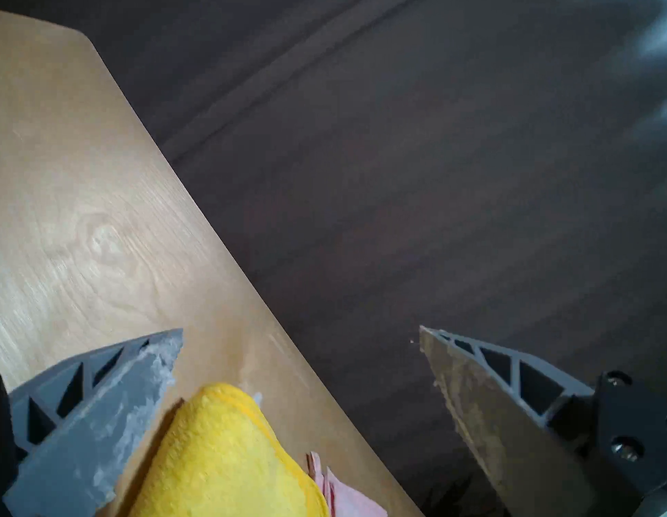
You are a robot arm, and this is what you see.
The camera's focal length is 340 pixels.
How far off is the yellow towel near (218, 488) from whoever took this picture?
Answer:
about 19.7 cm
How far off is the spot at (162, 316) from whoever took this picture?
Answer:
about 28.8 cm
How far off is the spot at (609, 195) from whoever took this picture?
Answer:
about 93.1 cm
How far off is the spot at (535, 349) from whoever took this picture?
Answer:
about 108.9 cm
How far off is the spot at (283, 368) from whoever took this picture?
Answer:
about 44.1 cm
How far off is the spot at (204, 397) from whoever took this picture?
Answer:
about 24.0 cm
